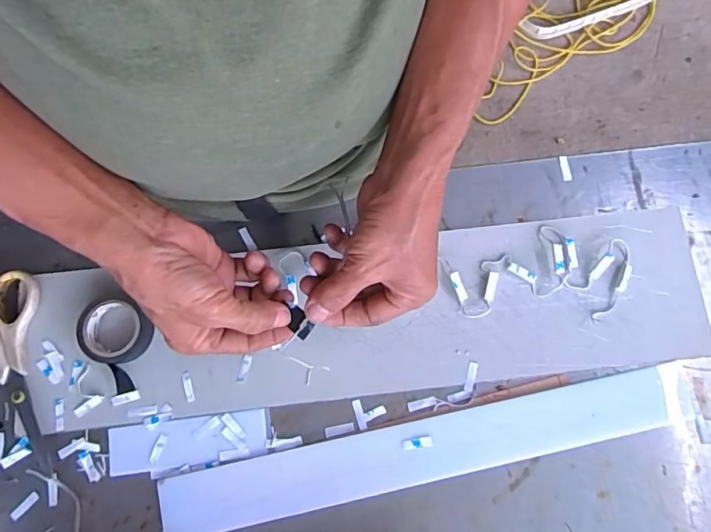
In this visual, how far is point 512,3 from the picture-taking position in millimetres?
296

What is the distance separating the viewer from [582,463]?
0.409 meters

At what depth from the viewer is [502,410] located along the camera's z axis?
0.416m

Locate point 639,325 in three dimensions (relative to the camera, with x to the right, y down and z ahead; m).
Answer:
(0.252, 0.052, 0.430)

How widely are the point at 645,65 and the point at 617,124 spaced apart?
189 millimetres

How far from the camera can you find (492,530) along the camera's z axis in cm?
40.2

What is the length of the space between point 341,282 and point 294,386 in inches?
5.18

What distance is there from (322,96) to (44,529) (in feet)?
1.363

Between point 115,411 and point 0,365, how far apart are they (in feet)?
0.347

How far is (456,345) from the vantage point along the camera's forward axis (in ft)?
1.399

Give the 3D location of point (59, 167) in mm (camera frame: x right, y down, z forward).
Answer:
(-178, -59, 290)

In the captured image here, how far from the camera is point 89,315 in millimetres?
415

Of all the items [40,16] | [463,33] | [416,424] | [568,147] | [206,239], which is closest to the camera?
[40,16]

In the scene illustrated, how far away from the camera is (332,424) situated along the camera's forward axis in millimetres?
416

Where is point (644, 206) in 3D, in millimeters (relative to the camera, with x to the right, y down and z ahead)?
(273, -57, 459)

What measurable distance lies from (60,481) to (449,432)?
0.330 metres

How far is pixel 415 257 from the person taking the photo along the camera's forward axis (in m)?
0.321

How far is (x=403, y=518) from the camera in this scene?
405mm

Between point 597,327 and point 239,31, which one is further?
point 597,327

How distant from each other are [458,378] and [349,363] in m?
0.096

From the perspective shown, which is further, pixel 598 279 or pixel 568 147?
pixel 568 147

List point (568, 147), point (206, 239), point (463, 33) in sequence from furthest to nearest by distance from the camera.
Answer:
1. point (568, 147)
2. point (206, 239)
3. point (463, 33)

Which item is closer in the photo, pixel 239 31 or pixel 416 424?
pixel 239 31
